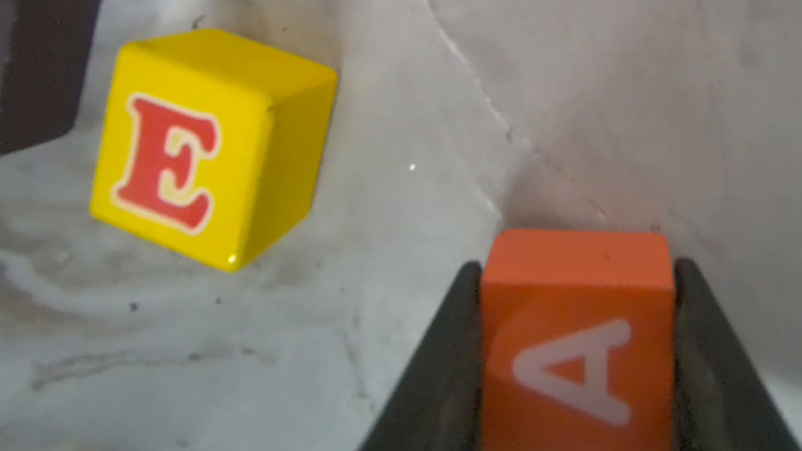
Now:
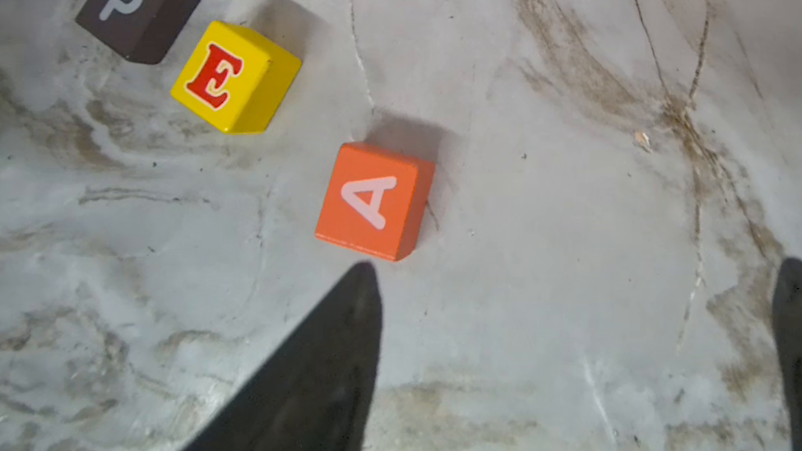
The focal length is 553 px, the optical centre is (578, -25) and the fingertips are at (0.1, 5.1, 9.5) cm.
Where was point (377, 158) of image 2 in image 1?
[574, 292]
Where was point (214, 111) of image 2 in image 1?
[192, 234]
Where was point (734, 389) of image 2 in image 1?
out of view
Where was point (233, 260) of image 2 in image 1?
[330, 440]
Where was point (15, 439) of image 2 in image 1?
out of view
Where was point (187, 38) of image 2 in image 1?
[100, 77]
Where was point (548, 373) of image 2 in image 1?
out of view
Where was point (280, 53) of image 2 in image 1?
[289, 70]
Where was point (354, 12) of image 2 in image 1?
out of view
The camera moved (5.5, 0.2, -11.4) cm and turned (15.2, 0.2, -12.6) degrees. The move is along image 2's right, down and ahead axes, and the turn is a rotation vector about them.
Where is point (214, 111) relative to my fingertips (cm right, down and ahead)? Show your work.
Match in image 1: (192, 234)
Lens distortion: small
Corrected for the turn = (192, 234) rotated by (-15.2, -0.2, 12.6) degrees = (55, 328)
Shift in y = 328 - 111 = 217 px
Pixels from centre = 328 - (-25) = 353 px
Depth = (focal length * move down - pixels from centre * move ahead) / shift = (553 * 0.2 - 353 * (-11.4)) / 217 = (110.6 - (-4024.2)) / 217 = 4134.8 / 217 = 19.1 cm
Right of the camera ~ -12.6 cm
Down from the camera ~ 4.4 cm
Offset = (right, down, depth) - fingertips = (-12.6, 4.4, 19.1) - (0.1, 5.1, 9.5) = (-12.7, -0.7, 9.6) cm
Between the fingers? no
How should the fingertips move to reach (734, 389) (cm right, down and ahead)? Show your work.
Match in image 1: out of view, so can't triangulate
Depth by eye ~ 17.1 cm
Right of the camera ~ 4.8 cm
Down from the camera ~ 12.0 cm
Offset = (right, down, depth) - fingertips = (4.8, 12.0, 17.1) - (0.1, 5.1, 9.5) = (4.7, 6.9, 7.6) cm
Between the fingers? no
